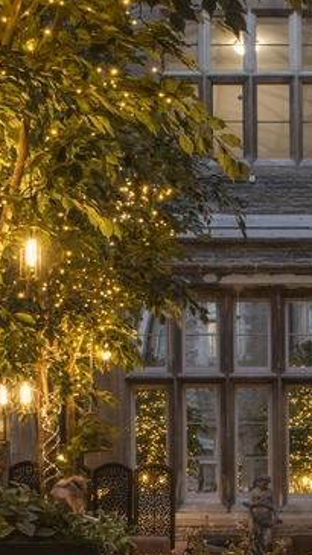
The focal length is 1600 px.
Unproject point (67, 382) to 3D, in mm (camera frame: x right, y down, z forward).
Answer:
(-607, 722, 10987)

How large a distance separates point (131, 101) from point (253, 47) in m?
11.5

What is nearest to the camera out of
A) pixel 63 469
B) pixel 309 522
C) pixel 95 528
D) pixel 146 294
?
pixel 95 528

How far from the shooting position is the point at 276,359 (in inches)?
664

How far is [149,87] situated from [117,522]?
197 centimetres

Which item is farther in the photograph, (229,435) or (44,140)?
(229,435)

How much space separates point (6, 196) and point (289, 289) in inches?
424

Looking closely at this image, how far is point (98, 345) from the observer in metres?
11.2

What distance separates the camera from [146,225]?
1116 centimetres

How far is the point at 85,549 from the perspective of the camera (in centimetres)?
559

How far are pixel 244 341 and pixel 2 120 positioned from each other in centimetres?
1105

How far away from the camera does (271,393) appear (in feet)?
55.6

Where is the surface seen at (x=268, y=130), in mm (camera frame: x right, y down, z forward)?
(1209, -1583, 17316)

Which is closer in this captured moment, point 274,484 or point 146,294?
point 146,294

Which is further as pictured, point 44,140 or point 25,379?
point 25,379

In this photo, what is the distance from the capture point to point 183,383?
16.9 m

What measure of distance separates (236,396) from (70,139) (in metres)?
10.9

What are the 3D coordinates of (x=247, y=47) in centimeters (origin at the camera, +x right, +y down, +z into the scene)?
(99, -248, 1750)

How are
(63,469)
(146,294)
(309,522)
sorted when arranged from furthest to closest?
(309,522)
(63,469)
(146,294)

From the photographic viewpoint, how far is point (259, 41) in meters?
17.5

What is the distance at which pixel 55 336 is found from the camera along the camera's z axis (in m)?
11.5

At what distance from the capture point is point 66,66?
607 cm

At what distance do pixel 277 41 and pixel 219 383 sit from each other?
149 inches
